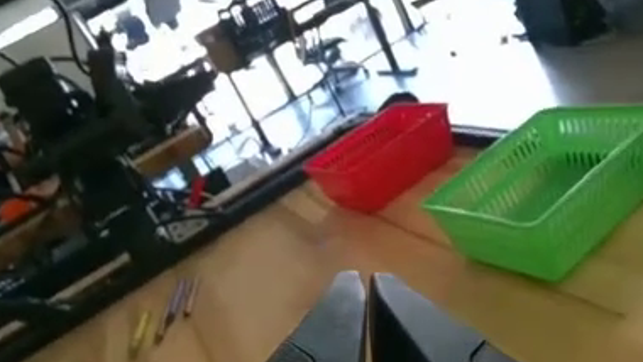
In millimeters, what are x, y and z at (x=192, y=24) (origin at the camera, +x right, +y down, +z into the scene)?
(-986, -1189, 4275)

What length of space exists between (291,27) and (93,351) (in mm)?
3936

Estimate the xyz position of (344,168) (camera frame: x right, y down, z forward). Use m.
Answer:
(0.027, -0.015, 0.663)

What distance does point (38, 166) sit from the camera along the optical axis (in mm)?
612

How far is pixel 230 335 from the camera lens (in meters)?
0.49

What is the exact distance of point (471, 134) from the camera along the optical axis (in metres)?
0.60

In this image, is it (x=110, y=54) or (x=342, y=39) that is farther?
(x=342, y=39)

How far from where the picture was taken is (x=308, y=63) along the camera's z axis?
4.38 metres

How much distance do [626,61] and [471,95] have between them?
37.28 inches

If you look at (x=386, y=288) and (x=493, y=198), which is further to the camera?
(x=493, y=198)

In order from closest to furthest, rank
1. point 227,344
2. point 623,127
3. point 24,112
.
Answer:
point 623,127 → point 227,344 → point 24,112

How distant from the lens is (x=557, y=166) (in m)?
0.47

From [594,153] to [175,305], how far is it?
0.44 metres

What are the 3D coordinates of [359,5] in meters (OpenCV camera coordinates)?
(0.300, -1.369, 4.402)

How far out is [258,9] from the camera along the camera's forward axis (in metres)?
4.23

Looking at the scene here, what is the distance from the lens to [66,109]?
1.996 feet

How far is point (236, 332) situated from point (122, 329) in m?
0.19

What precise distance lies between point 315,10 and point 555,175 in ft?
13.42

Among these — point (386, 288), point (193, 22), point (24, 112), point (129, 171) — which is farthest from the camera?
point (193, 22)

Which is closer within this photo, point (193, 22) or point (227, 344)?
point (227, 344)

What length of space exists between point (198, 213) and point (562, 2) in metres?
3.12

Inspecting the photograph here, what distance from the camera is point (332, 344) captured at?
0.07 m

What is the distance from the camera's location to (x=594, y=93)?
2.67 m
